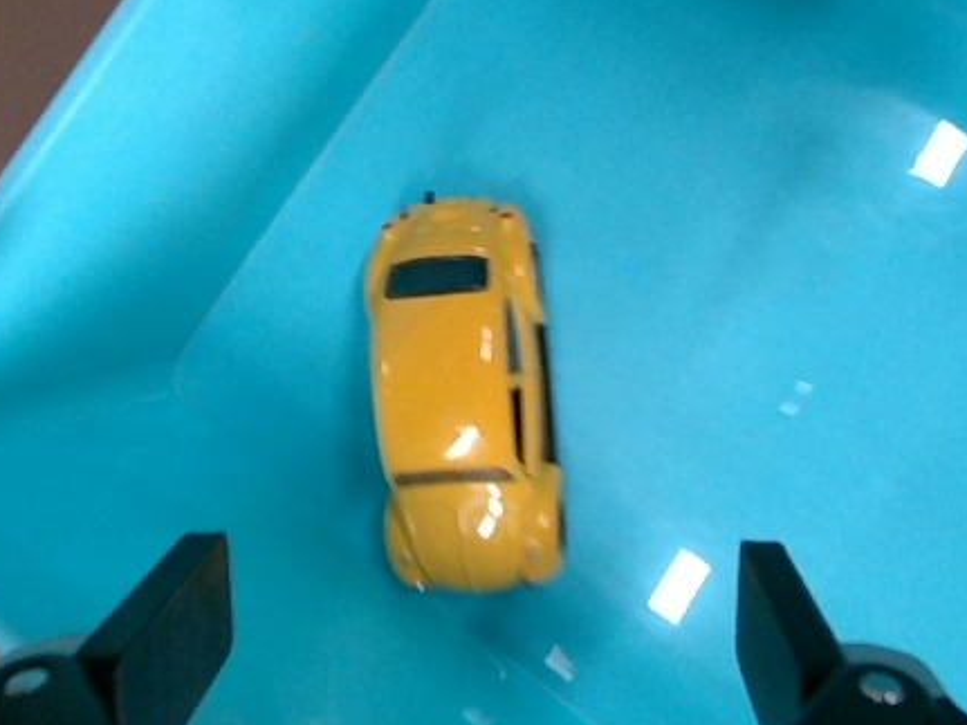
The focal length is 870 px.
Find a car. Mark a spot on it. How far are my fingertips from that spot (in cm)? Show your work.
Where the fingertips would meet: pixel (491, 560), depth: about 16.4 cm
Car: pixel (465, 391), depth: about 21.0 cm
Ahead = object depth - fingertip depth = 21.0 - 16.4 = 4.6 cm
Right of the fingertips: about -0.9 cm
Down from the fingertips: about -2.4 cm
Distance = sqrt(ahead^2 + right^2 + down^2) = sqrt(4.6^2 + (-0.9)^2 + (-2.4)^2) = 5.3 cm
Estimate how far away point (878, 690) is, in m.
0.10
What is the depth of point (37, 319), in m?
0.18
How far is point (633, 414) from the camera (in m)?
0.24
